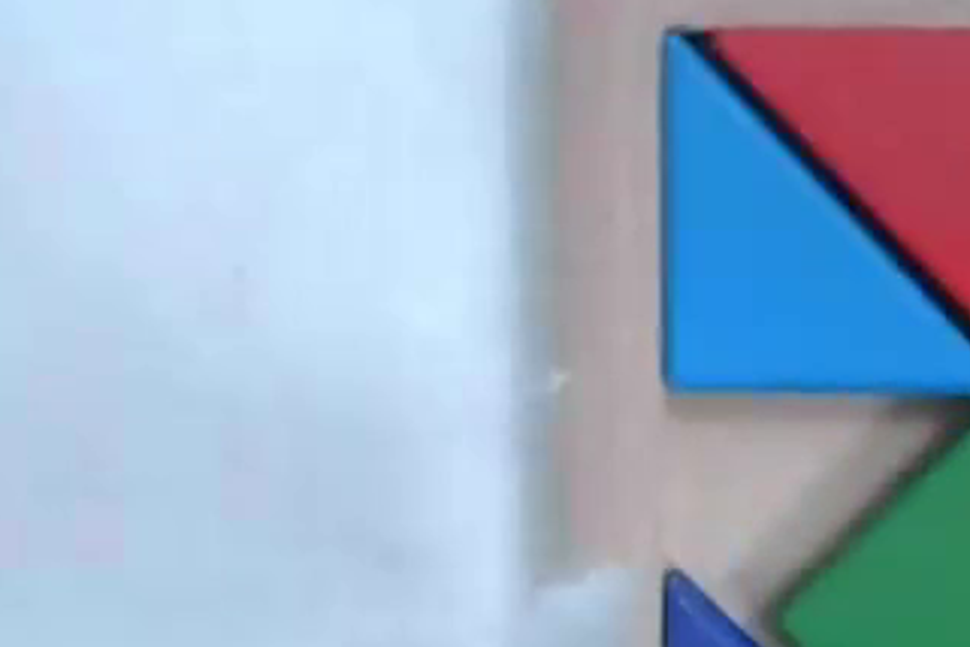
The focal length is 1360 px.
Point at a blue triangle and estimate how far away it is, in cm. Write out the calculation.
Position in the image: (787, 297)
Endpoints: (664, 373), (843, 205)
Size in pixels = sqrt((843 - 664)^2 + (373 - 205)^2) = 245 px
Physical size ≈ 2.4 cm
Depth = focal length * physical size / size in pixels = 1360 * 2.4 / 245 = 13.3 cm
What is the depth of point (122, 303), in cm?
14.3
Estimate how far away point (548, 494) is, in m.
0.147
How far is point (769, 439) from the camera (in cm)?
14.4
